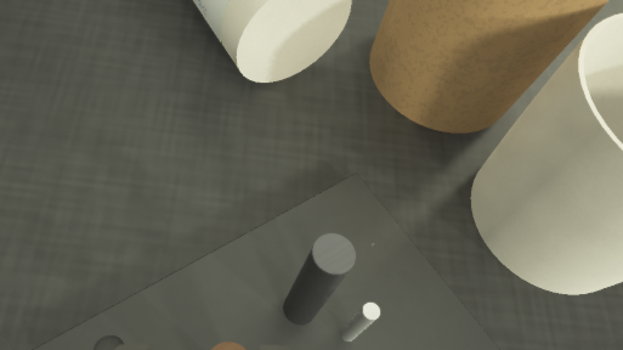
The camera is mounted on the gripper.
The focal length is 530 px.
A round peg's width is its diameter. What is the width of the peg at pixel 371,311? approximately 0.6 cm
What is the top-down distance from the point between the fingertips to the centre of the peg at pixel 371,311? approximately 5.9 cm
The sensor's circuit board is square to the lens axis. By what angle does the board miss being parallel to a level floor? approximately 34°
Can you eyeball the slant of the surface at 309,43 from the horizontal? approximately 90°
